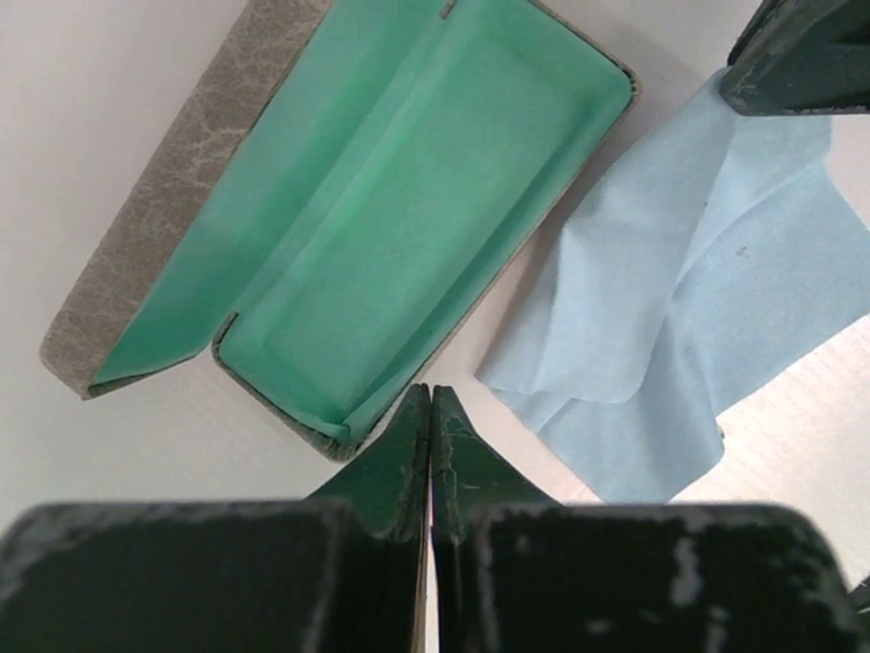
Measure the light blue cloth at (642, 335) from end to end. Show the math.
Actual size: about 12.9 cm
Opposite edges: (540, 434), (821, 162)
Size in the image = sqrt((821 - 540)^2 + (434 - 162)^2) = 391 px
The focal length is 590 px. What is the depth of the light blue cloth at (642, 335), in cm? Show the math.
Distance = focal length * actual size / size in the image = 590 * 12.9 / 391 = 19.5 cm
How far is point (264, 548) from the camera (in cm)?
3.2
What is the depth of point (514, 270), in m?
0.206
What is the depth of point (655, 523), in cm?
3.3
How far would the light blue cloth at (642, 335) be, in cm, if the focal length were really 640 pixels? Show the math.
Distance = focal length * actual size / size in the image = 640 * 12.9 / 391 = 21.1 cm
